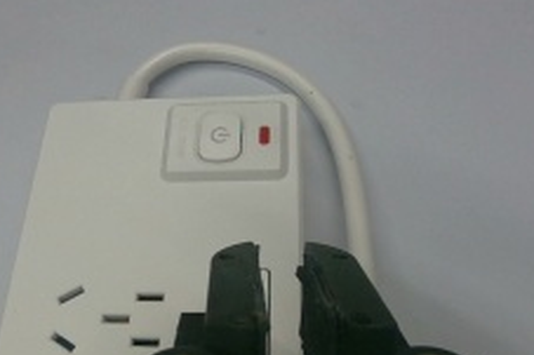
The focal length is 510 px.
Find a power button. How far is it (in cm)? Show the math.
Location: (219, 142)
Edges: (198, 137), (241, 137)
Apparent size = 241 - 198 = 43 px
True size: about 1.3 cm
Depth = focal length * true size / apparent size = 510 * 1.3 / 43 = 15.4 cm
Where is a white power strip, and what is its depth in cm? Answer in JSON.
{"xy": [168, 179], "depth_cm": 15.7}
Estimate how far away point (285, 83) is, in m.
0.19
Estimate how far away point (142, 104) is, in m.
0.17
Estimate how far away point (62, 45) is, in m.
0.22
